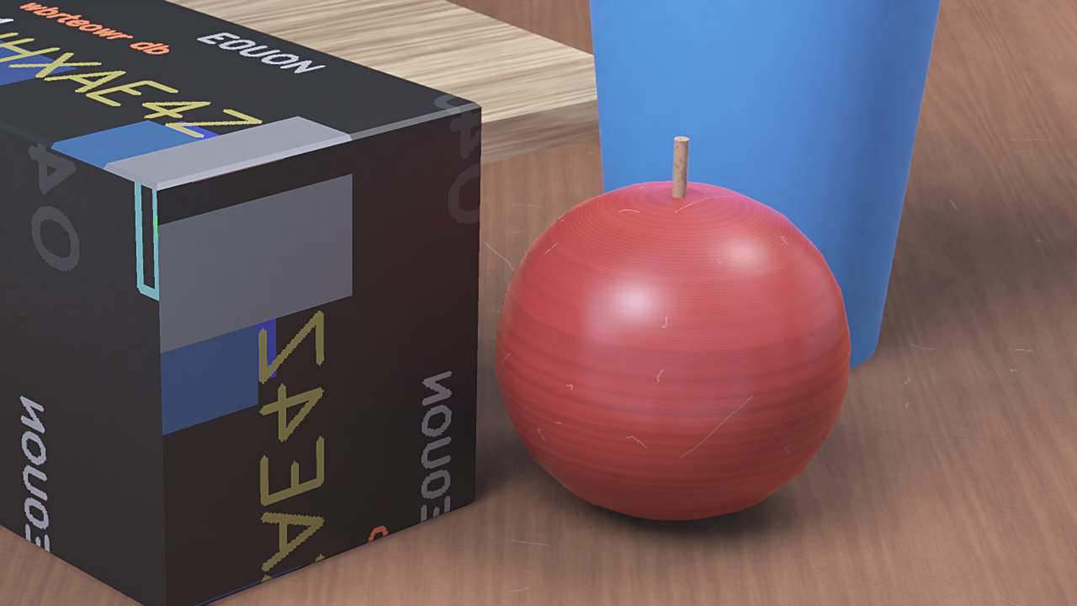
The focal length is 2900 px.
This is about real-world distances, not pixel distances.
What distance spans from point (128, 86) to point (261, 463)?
6.9cm

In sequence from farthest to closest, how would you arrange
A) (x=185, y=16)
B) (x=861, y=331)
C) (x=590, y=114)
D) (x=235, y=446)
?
(x=590, y=114) > (x=861, y=331) > (x=185, y=16) > (x=235, y=446)

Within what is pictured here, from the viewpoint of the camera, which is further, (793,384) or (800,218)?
(800,218)

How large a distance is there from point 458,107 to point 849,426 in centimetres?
11.2

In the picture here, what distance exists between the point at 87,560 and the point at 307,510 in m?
0.037

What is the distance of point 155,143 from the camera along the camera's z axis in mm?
458

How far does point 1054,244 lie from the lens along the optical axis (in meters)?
0.646

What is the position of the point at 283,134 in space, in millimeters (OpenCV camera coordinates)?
(-41, -27, 464)

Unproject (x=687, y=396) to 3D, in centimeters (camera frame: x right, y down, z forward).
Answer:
(2.4, 1.5, 47.4)

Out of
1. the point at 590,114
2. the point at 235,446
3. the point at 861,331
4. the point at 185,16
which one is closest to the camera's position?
the point at 235,446

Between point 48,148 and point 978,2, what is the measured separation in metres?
0.439

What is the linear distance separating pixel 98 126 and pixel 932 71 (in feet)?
1.168

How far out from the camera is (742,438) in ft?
1.569

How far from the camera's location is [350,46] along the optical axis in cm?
74.5

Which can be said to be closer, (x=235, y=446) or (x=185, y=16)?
(x=235, y=446)

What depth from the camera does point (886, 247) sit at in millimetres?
568

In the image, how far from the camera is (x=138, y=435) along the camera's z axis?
458 millimetres

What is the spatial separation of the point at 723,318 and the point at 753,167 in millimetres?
76

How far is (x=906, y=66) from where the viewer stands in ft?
1.799

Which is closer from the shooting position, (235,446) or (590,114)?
(235,446)

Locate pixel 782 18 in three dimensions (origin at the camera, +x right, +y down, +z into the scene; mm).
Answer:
(45, -52, 531)

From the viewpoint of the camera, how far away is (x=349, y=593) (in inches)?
18.75

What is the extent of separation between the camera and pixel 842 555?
19.45 inches
